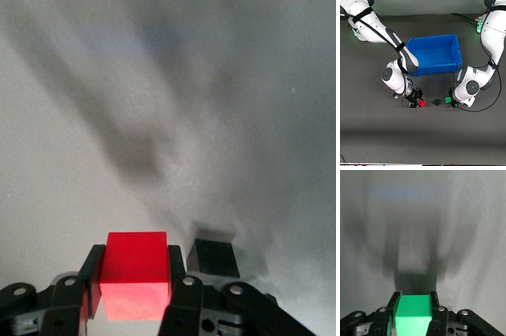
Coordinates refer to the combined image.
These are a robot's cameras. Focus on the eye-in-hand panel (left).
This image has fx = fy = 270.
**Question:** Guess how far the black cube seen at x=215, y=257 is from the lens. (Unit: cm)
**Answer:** about 22.4 centimetres

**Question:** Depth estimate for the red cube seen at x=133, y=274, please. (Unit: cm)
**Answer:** about 12.8 centimetres

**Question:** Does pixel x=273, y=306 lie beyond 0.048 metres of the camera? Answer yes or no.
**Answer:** yes

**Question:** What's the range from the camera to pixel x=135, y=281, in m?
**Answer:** about 0.125 metres

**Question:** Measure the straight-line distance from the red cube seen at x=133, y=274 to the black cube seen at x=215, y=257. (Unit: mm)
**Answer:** about 113 millimetres

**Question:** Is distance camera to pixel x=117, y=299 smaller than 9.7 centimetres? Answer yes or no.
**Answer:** no

